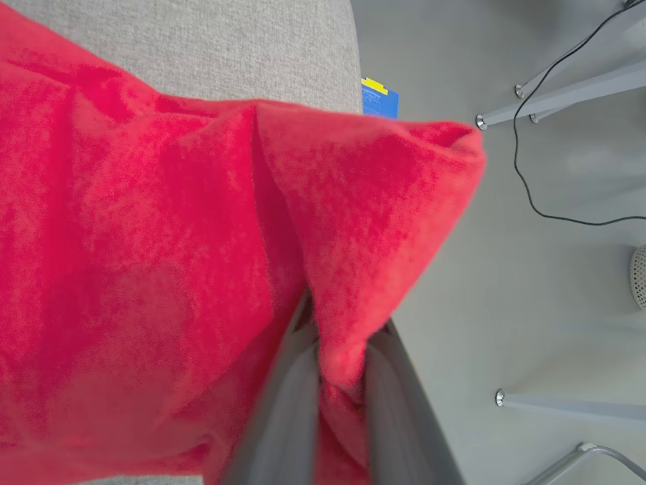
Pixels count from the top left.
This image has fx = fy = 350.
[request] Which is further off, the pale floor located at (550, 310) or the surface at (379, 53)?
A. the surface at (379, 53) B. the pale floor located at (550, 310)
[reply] B
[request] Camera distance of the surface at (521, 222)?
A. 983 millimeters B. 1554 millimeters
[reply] A
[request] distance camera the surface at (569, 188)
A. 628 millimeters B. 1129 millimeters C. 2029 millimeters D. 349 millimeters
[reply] B
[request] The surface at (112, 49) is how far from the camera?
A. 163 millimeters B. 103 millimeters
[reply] A
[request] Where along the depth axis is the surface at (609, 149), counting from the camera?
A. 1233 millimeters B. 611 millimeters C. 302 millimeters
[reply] A
